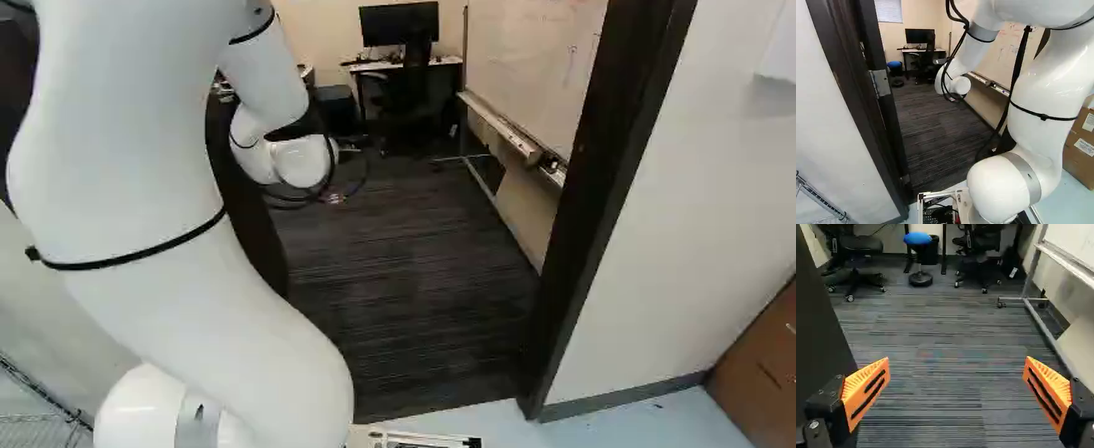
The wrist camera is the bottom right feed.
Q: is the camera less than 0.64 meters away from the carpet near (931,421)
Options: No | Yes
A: No
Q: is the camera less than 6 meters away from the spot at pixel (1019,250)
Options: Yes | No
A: Yes
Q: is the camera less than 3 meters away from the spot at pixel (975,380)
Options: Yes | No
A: Yes
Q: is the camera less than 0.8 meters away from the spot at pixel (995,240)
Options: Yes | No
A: No
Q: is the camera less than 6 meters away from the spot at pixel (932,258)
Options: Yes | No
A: Yes
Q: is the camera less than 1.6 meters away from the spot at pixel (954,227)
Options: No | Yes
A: No
